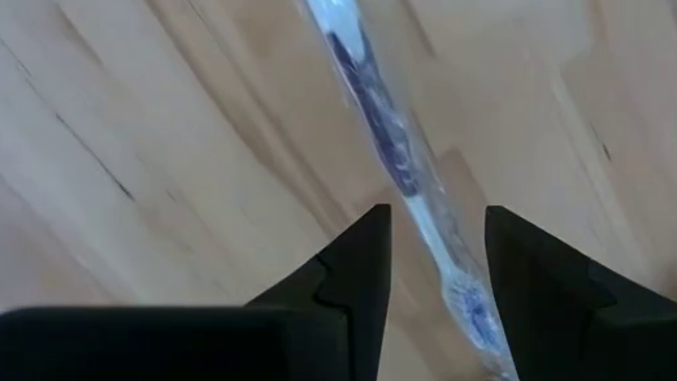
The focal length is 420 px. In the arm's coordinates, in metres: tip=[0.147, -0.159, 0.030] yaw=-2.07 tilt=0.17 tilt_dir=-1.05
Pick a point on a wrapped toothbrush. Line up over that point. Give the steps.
Wrapped toothbrush: pixel (391, 141)
Going straight down, the gripper lands at: (418, 174)
Offset right in the picture ≈ -0.009 m
Offset up in the picture ≈ 0.012 m
Picture right, in the arm's axes = (cos(yaw), sin(yaw)) = (cos(-2.07), sin(-2.07)) = (-0.479, -0.878)
Picture up, in the arm's axes = (-sin(yaw), cos(yaw)) = (0.878, -0.479)
Move = offset right × picture right + offset up × picture up = -0.009 × (-0.479, -0.878) + 0.012 × (0.878, -0.479) = (0.015, 0.002) m
New position = tip + move = (0.147, -0.159) + (0.015, 0.002) = (0.162, -0.157) m
Distance to move = √(0.015² + 0.002²) = 0.015 m
Lined up before the move (within 0.02 m)? 0.015 < 0.02, so yes
